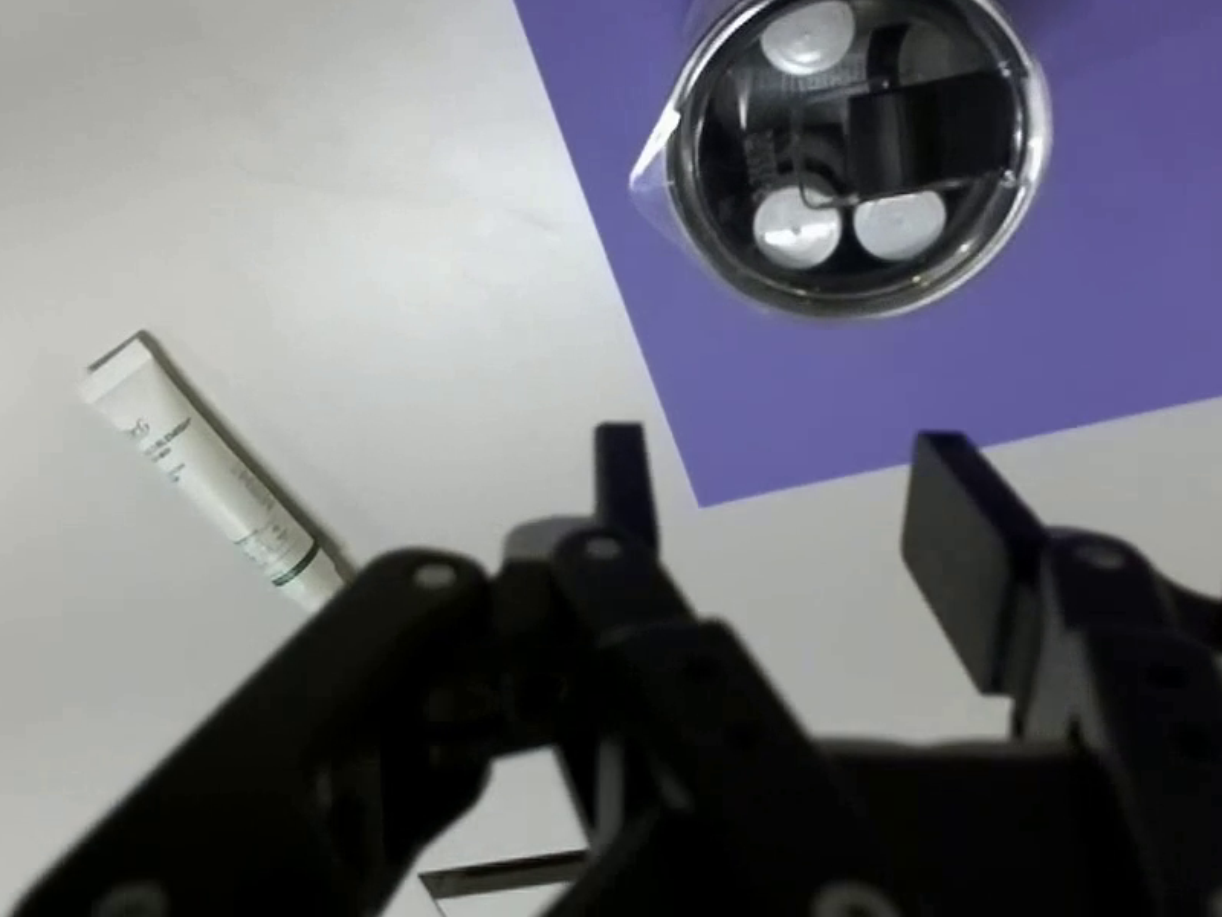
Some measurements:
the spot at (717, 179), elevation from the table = 95 millimeters.
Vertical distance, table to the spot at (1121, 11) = 0 millimeters.
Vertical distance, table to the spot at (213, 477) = 15 millimeters.
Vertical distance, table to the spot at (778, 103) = 90 millimeters.
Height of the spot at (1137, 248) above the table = 0 millimeters.
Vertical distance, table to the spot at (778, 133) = 92 millimeters.
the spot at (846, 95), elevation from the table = 90 millimeters.
